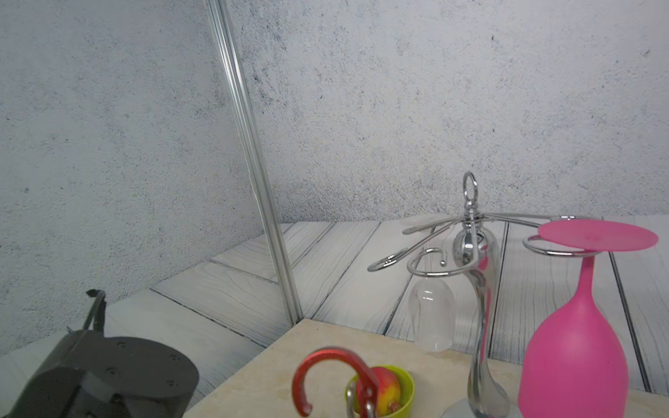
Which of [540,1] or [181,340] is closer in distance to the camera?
[540,1]

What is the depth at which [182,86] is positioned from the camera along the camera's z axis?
691 mm

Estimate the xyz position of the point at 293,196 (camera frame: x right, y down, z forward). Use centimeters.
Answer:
(-9.5, -2.3, 77.9)

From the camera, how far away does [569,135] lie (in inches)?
16.92

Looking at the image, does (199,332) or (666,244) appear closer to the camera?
(666,244)

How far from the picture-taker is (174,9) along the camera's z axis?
0.69m

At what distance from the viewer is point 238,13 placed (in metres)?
0.76

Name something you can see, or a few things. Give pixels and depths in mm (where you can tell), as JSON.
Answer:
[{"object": "bowl", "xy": [407, 390], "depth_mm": 443}, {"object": "red clasp", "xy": [329, 354]}]

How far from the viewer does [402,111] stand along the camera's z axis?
57.1 centimetres

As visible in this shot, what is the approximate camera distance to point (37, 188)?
0.50 meters

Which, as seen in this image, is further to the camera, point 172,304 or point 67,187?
point 172,304

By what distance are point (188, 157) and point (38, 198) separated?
0.24 m

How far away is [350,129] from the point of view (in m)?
0.65

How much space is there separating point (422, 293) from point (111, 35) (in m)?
0.65

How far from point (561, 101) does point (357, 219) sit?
1.334ft

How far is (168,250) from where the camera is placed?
0.63 metres

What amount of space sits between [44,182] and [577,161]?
0.77 m

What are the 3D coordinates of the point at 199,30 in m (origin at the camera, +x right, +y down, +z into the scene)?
(-0.279, -0.344, 0.732)
